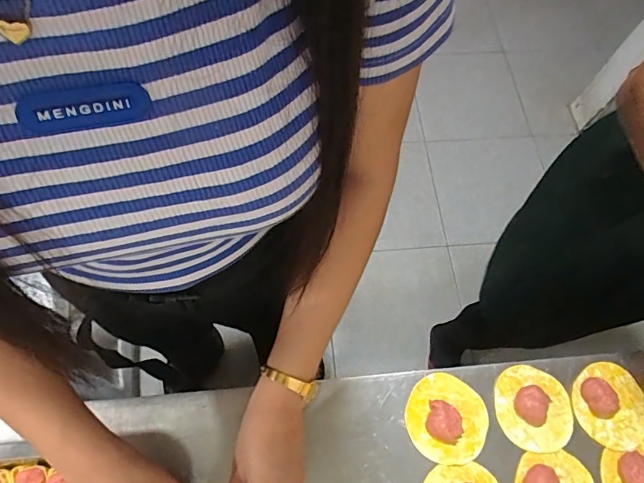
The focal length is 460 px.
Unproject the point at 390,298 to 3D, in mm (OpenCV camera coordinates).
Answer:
(208, 172, 1382)

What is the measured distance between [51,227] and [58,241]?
10 millimetres

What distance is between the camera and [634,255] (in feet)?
2.00

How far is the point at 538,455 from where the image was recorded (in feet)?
1.51

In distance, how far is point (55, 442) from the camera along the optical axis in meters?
0.34

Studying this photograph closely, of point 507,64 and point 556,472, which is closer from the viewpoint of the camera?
point 556,472

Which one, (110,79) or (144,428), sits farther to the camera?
(144,428)

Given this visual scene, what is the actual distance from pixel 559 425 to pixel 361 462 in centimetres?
20.9

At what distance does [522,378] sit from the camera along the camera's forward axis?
495 mm

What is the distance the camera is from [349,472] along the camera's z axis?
17.63 inches

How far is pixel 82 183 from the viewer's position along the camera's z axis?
19.5 cm

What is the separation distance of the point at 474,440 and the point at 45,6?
0.49 meters

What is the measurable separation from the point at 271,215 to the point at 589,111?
1.68 meters

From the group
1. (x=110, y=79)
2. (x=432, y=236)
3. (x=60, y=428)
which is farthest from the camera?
(x=432, y=236)

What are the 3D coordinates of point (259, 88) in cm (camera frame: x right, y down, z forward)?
(-2.6, -6.4, 19.1)

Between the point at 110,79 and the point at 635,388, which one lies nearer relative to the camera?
the point at 110,79

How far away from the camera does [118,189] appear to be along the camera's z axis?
20.1 cm

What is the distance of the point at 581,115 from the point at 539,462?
1499 mm

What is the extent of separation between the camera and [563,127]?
1684mm

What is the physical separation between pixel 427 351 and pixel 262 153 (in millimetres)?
1164

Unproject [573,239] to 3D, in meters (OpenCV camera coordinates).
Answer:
(0.382, -0.003, 0.695)

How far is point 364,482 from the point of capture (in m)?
0.44

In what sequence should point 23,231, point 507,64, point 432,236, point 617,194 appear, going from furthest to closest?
point 507,64 > point 432,236 > point 617,194 > point 23,231
